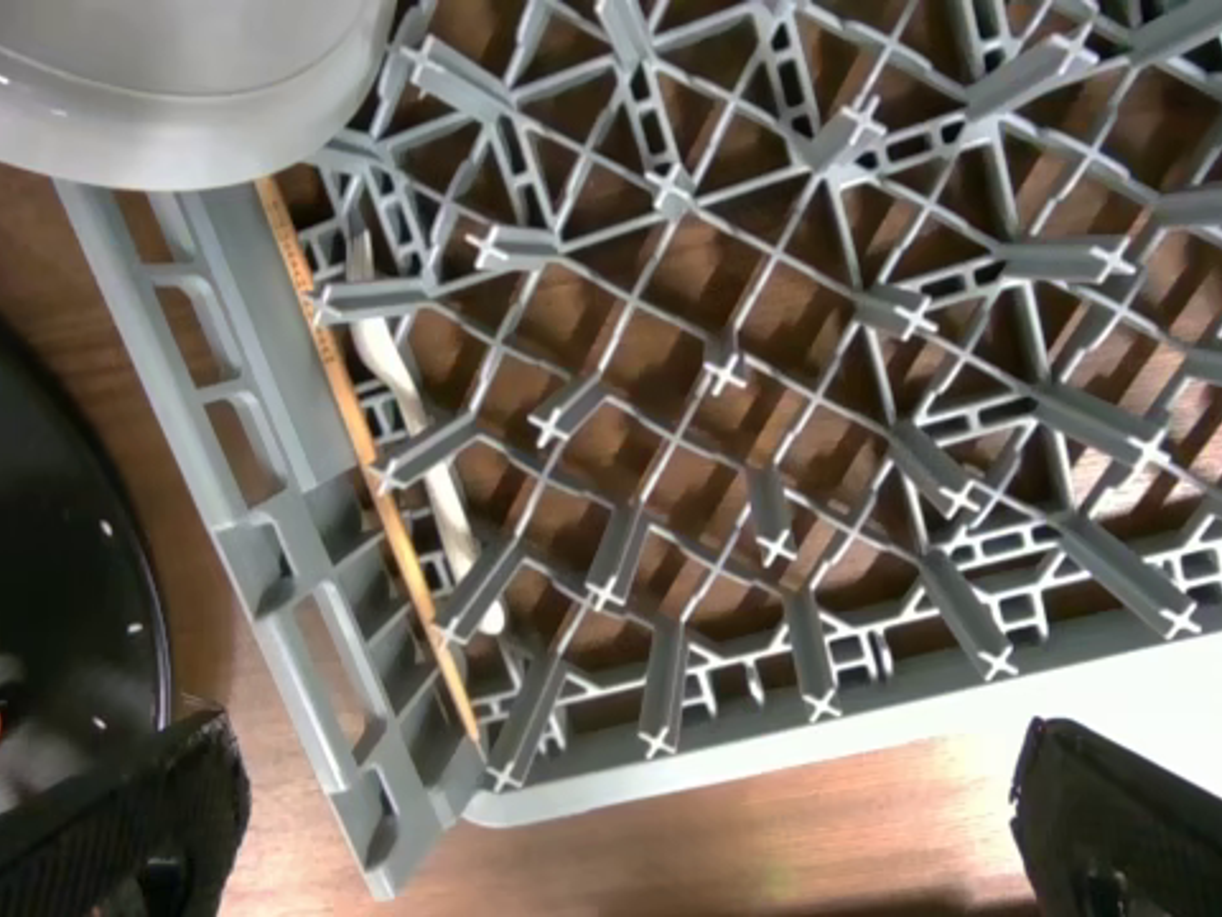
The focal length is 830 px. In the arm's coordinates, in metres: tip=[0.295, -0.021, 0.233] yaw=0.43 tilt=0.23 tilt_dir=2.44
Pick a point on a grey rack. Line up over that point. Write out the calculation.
Grey rack: pixel (411, 780)
Going straight down, the gripper lands at: (694, 418)
Error right in the image ≈ -0.102 m
Error up in the image ≈ -0.131 m
Image right, in the arm's axes = (cos(yaw), sin(yaw)) = (cos(0.43), sin(0.43)) = (0.909, 0.417)
Image up, in the arm's axes = (-sin(yaw), cos(yaw)) = (-0.417, 0.909)
Move = error right · image right + error up · image up = -0.102 · (0.909, 0.417) + (-0.131) · (-0.417, 0.909) = (-0.038, -0.162) m
Goal = tip + move = (0.295, -0.021) + (-0.038, -0.162) = (0.257, -0.183) m
Length of the move = √((-0.038)² + (-0.162)²) = 0.166 m
Lined up already (within 0.02 m)? 0.166 ≥ 0.02, so no
